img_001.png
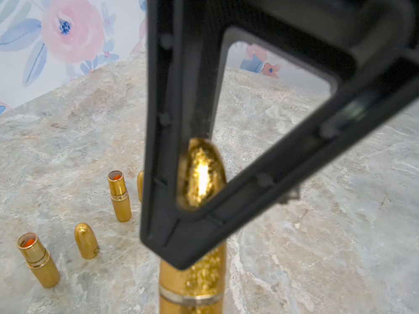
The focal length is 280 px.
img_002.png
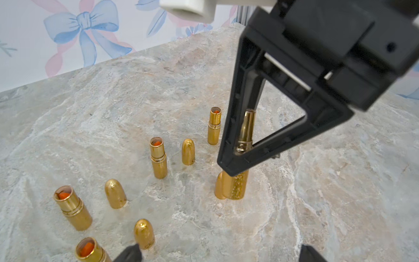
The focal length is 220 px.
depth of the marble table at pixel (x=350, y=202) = 29.3 centimetres
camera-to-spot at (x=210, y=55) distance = 55.8 centimetres
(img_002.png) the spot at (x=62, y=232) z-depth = 25.0 centimetres
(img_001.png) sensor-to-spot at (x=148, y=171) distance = 6.6 centimetres
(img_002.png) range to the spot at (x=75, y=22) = 45.2 centimetres
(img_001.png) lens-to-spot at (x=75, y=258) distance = 27.8 centimetres
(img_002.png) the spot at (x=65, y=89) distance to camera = 42.4 centimetres
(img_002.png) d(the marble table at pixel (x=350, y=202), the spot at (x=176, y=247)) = 24.1 centimetres
